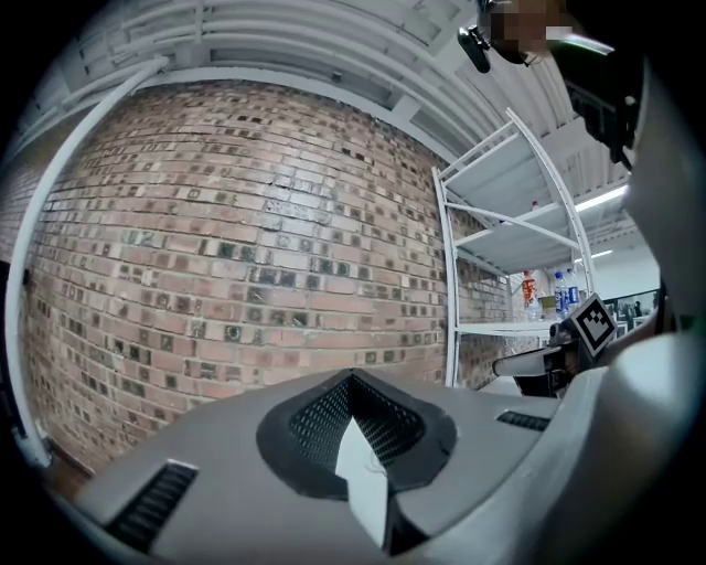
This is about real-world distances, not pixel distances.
Calculate the distance from the spot at pixel (466, 386) to the spot at pixel (364, 305). Reply in plain English.
Answer:
Roughly 32.4 inches.
Would the spot at pixel (442, 162) be more than 20 inches from the camera in this shot?
Answer:
Yes
Along the viewing direction, how far away is the spot at pixel (255, 245)? Reply in plain English.
Answer:
It's 18.3 inches away.
Please estimate how far the spot at pixel (442, 162) lies from the spot at pixel (255, 245). Reply in plain English.
Answer:
Roughly 58.1 inches in a straight line.
Distance of the spot at pixel (466, 386) from the lens? Reply in plain English.
Answer:
The spot at pixel (466, 386) sits about 29.8 inches away.
Of the spot at pixel (200, 316) and the spot at pixel (364, 305), which one is farther from the camera? Reply in plain English.
Answer:
That's the spot at pixel (364, 305).
need distance the spot at pixel (387, 214) to the spot at pixel (202, 309)
Reply in plain English.
Answer:
My estimate is 30.3 inches.
